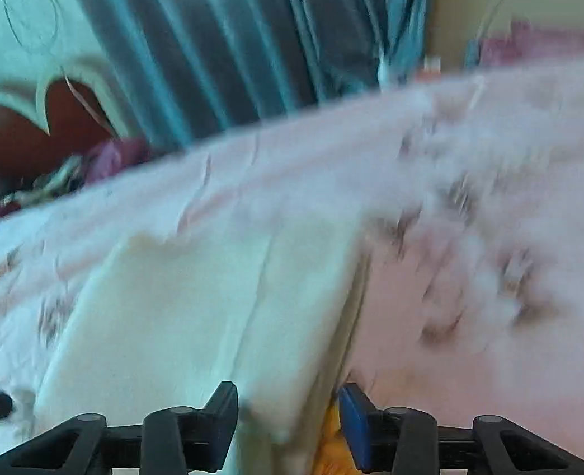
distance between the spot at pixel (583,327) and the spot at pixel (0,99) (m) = 2.2
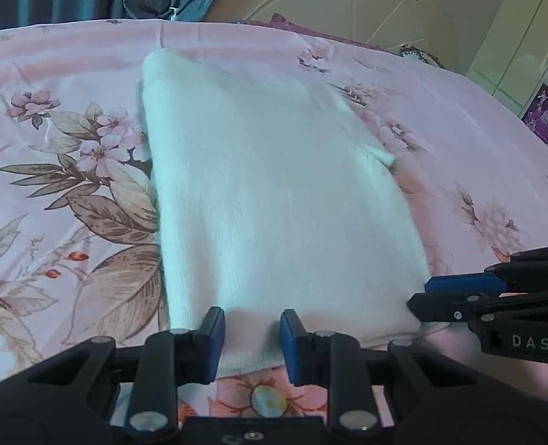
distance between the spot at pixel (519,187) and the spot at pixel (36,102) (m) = 0.6
